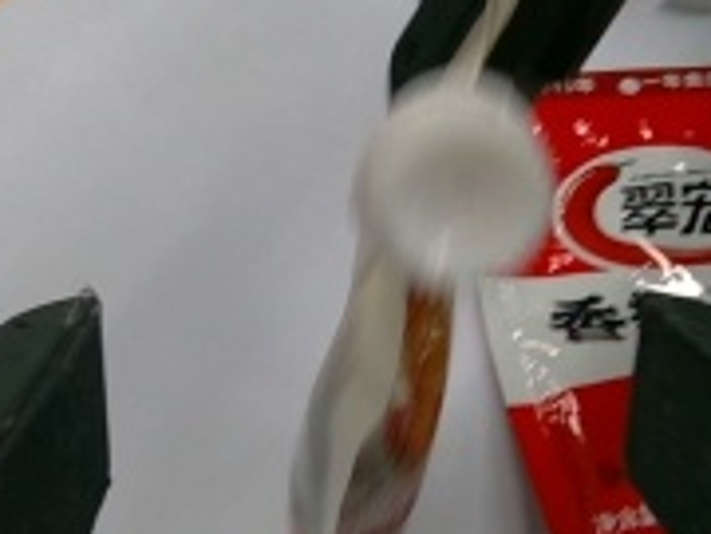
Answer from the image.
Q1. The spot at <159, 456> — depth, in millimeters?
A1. around 279 millimeters

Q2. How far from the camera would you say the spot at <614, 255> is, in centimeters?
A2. around 32.8 centimeters

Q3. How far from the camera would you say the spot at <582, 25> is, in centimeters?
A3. around 14.6 centimeters

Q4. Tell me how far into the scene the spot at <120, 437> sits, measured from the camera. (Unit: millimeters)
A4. around 284 millimeters

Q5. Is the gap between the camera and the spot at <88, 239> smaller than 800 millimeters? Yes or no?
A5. yes

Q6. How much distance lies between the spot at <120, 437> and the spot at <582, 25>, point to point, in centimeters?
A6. around 20.6 centimeters

